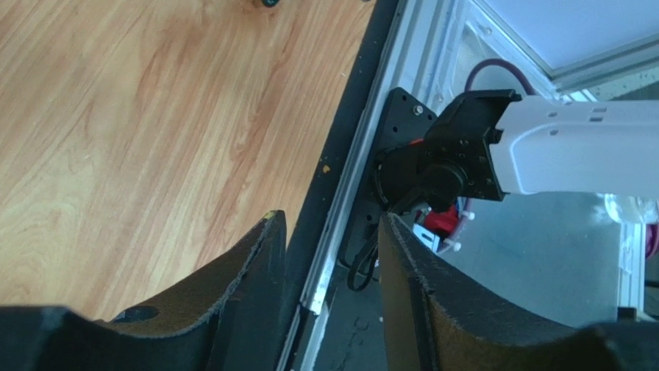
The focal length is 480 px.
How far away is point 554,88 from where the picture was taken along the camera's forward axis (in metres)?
0.70

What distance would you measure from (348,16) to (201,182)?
241 millimetres

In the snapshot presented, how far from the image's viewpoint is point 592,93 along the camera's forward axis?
687 millimetres

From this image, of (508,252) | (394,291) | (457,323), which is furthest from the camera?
(508,252)

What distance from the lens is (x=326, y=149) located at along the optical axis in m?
0.46

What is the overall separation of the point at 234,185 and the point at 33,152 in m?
0.14

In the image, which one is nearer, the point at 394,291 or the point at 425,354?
the point at 425,354

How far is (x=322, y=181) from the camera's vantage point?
0.45 metres

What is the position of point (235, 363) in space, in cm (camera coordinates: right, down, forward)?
(-1.5, 2.9, 7.8)

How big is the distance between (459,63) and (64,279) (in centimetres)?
47.5

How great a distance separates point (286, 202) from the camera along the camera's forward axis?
42.0 centimetres

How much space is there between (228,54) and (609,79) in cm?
53.0

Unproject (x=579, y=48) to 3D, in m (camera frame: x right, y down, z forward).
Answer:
(0.354, -0.193, 0.659)

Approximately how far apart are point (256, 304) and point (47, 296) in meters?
0.27

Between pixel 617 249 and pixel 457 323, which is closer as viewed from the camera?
pixel 457 323

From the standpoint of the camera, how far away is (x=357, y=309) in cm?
44.1

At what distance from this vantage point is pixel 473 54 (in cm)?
60.0

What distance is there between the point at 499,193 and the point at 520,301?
10.63 inches

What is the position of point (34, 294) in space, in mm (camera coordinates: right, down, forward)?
(-187, 69, 305)

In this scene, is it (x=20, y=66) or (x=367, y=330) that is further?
(x=367, y=330)

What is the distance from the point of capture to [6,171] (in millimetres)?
305

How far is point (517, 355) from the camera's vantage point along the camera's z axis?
43mm

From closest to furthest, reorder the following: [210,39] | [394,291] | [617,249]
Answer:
[394,291] < [210,39] < [617,249]
